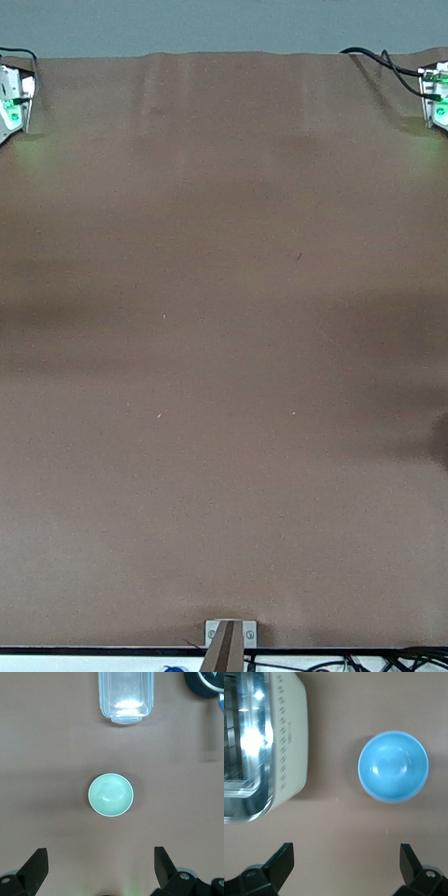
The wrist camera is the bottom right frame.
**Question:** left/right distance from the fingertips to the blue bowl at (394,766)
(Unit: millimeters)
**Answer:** 86 to the right

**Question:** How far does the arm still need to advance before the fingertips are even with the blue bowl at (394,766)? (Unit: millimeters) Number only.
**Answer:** 224

